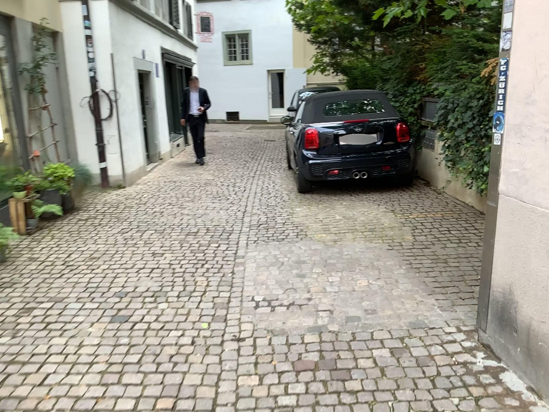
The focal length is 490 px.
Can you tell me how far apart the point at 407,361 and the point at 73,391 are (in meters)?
1.74

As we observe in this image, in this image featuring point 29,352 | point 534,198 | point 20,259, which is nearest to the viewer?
point 534,198

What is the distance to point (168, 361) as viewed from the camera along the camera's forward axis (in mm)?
2745

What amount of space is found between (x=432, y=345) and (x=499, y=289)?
493 millimetres

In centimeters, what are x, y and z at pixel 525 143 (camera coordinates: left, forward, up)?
(-117, 233, 29)

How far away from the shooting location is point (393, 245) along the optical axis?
4.59 m

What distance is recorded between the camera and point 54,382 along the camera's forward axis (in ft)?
8.30

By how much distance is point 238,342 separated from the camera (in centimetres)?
294

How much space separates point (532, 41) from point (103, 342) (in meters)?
2.79

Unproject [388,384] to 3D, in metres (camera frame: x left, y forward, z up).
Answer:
(-0.57, 2.47, -0.89)

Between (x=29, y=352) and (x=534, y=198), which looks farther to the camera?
(x=29, y=352)

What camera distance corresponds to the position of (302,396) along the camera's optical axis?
240 centimetres

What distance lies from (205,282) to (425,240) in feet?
7.04

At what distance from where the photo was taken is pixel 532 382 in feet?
7.72

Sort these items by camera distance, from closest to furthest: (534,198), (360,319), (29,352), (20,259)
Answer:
(534,198) → (29,352) → (360,319) → (20,259)

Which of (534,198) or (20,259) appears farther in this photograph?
(20,259)

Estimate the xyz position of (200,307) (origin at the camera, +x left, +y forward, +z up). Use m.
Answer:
(0.51, 3.42, -0.71)

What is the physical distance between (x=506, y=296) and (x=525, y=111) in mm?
933

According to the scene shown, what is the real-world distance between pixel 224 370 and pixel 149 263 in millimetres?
1879

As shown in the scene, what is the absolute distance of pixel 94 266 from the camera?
4240mm

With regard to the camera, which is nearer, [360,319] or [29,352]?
[29,352]

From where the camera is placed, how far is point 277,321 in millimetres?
3180

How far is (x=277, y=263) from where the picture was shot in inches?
166
